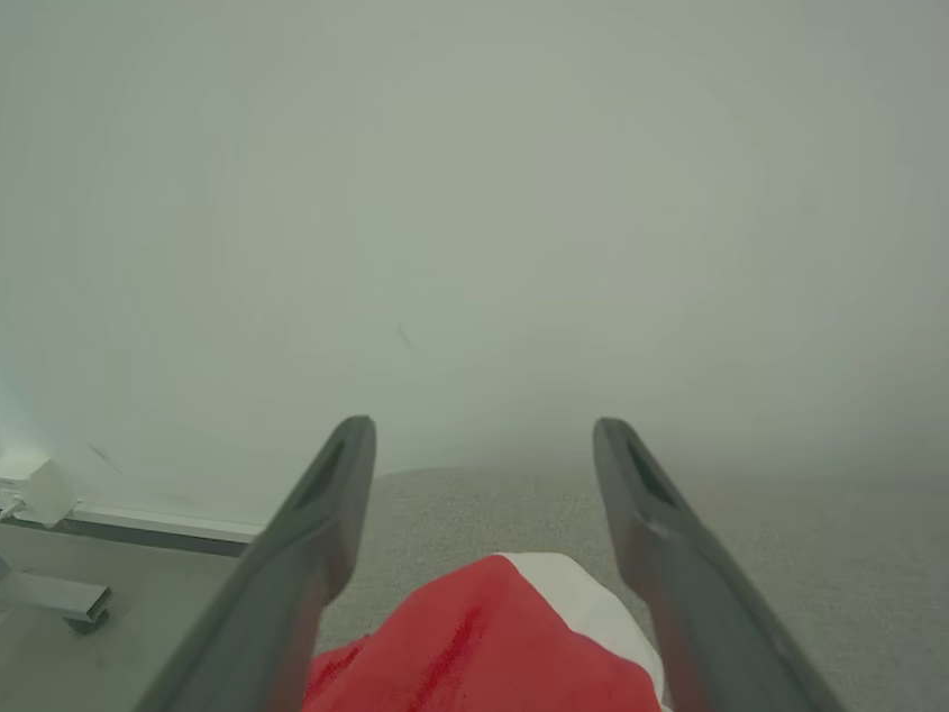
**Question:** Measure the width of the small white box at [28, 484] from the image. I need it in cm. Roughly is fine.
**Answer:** Approximately 9 cm.

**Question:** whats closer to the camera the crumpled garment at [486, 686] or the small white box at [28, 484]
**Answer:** The crumpled garment is nearer.

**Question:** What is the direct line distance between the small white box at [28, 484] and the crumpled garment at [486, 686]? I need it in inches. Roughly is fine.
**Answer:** roughly 29 in

